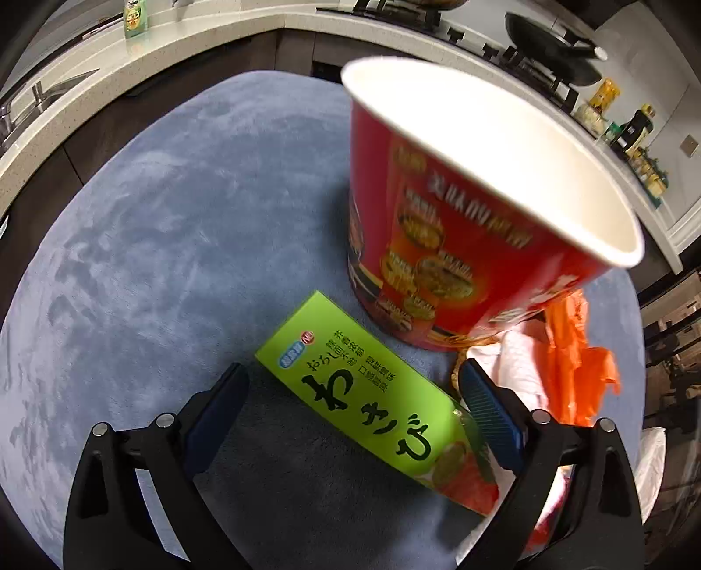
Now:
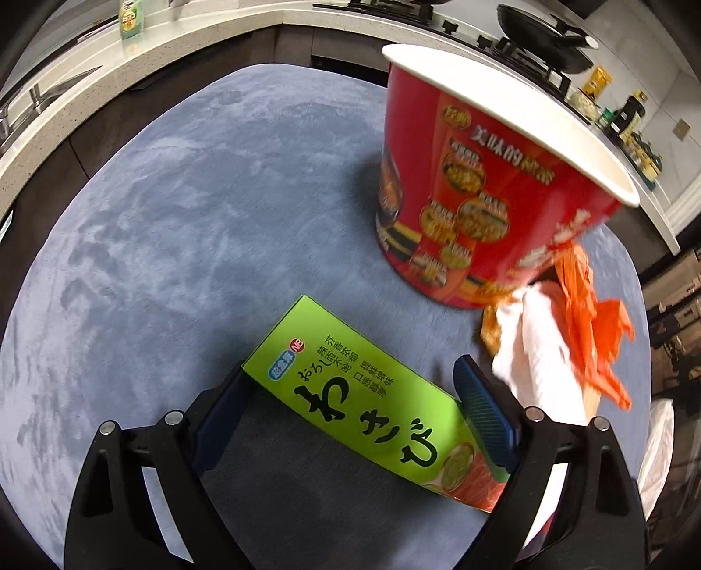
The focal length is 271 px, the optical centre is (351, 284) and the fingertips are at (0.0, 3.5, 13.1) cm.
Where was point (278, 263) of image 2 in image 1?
[245, 296]
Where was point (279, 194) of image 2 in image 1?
[252, 219]
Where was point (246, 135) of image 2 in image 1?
[228, 152]
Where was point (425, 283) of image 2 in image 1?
[392, 326]
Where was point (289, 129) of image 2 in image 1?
[272, 145]
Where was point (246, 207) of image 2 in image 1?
[218, 233]
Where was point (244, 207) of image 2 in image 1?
[216, 233]
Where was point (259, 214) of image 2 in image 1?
[230, 241]
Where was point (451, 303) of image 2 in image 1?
[420, 346]
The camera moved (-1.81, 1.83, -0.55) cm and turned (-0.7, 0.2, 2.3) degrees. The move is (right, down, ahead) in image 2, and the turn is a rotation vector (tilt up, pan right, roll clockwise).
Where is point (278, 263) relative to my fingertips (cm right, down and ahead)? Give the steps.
Same point in image 1: (245, 296)
Lens distortion: too large to triangulate
Estimated depth: about 14.2 cm
Right of the camera = (x - centre x) * depth / focal length = (278 - 351) * 14.2 / 271 = -3.8 cm
Down from the camera = (y - centre y) * depth / focal length = (263 - 284) * 14.2 / 271 = -1.1 cm
Offset = (right, down, depth) - fingertips = (-3.8, -1.1, 14.2) - (0.0, 3.5, 13.1) = (-3.8, -4.6, 1.1) cm
Between the fingers? no
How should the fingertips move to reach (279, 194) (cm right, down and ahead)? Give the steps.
Same point in image 1: (252, 219)
Lens distortion: too large to triangulate
Estimated depth: about 16.3 cm
Right of the camera: about -4.6 cm
Down from the camera: about -5.8 cm
Offset = (right, down, depth) - fingertips = (-4.6, -5.8, 16.3) - (0.0, 3.5, 13.1) = (-4.6, -9.3, 3.2) cm
Between the fingers? no
